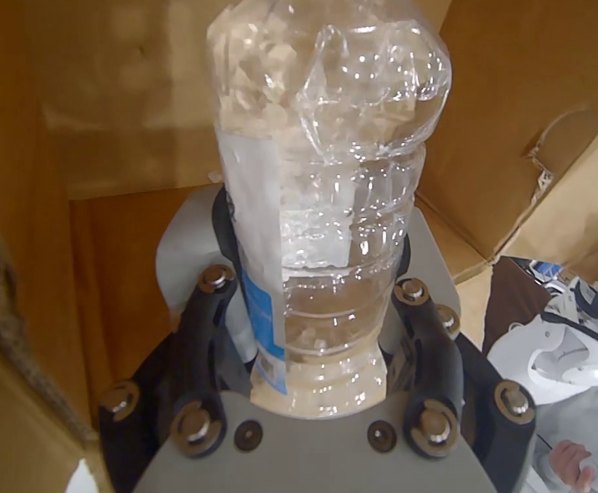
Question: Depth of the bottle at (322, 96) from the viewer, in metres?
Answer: Along the camera's viewing axis, the bottle at (322, 96) is 0.064 m out.

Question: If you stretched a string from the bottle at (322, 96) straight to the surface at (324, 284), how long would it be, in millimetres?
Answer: The distance from the bottle at (322, 96) to the surface at (324, 284) is 51 mm.

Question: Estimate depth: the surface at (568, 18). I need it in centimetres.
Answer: The surface at (568, 18) lies at roughly 16.0 cm from the camera.

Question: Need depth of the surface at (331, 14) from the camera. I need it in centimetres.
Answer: The surface at (331, 14) is at a depth of 5.9 cm.

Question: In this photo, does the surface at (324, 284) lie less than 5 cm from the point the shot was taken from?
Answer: nope

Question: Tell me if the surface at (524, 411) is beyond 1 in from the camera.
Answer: yep

